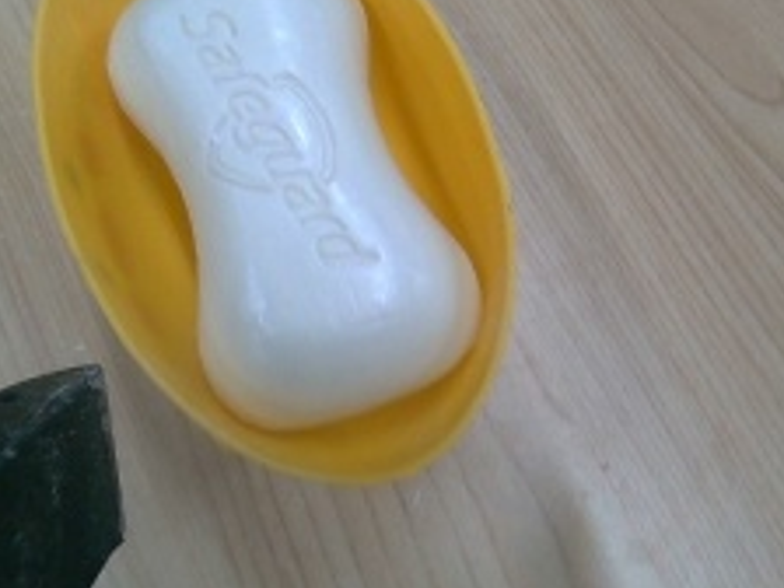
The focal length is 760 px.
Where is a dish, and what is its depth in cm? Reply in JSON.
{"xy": [85, 225], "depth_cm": 13.2}
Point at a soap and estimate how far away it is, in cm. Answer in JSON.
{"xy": [292, 194], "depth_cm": 13.0}
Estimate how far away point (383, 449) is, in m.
0.138
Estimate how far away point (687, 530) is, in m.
0.172
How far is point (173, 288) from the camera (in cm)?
14.0
